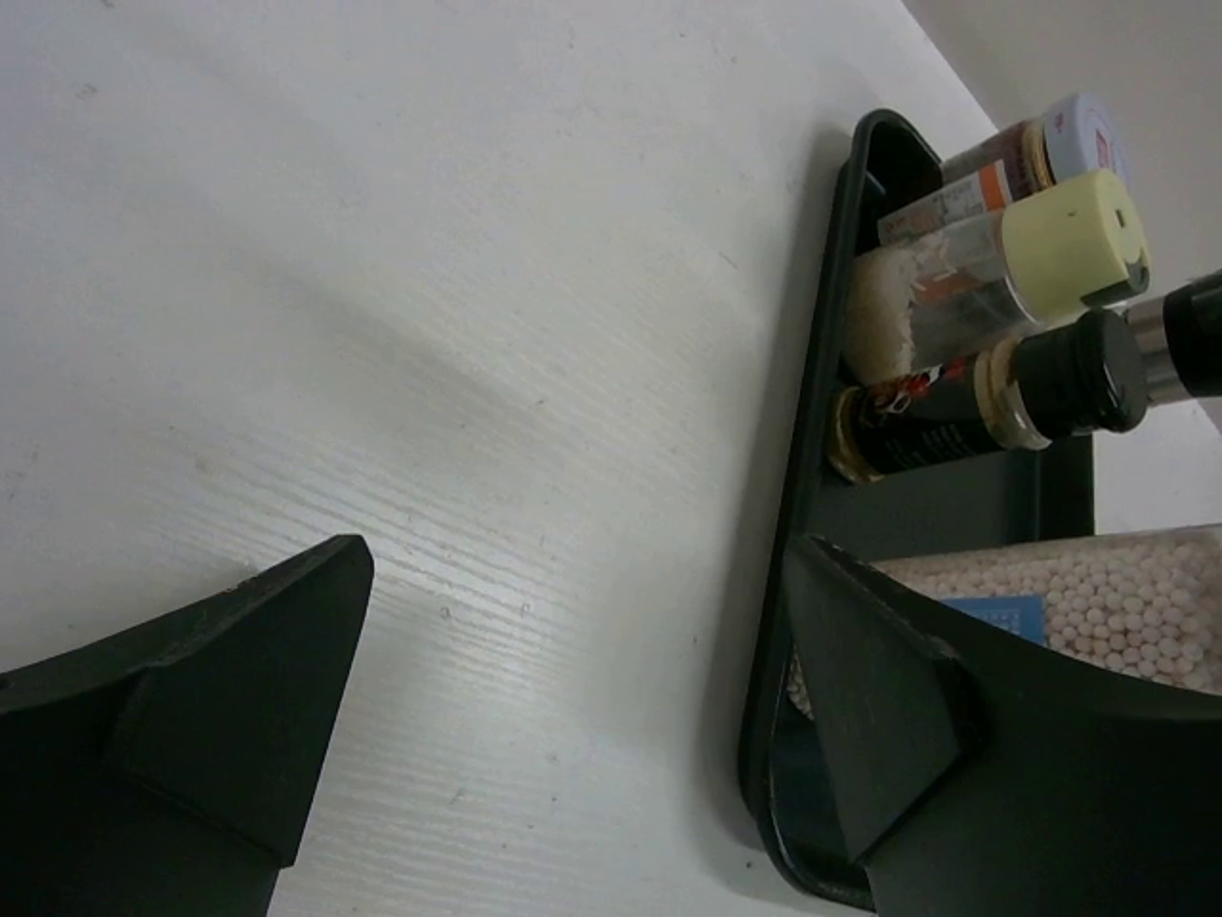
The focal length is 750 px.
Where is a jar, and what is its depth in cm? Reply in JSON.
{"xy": [1024, 392], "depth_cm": 24.4}
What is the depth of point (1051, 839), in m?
0.06
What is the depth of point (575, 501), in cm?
22.5
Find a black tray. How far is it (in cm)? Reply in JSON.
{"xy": [1007, 497], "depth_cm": 40.5}
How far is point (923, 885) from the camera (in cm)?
8.6
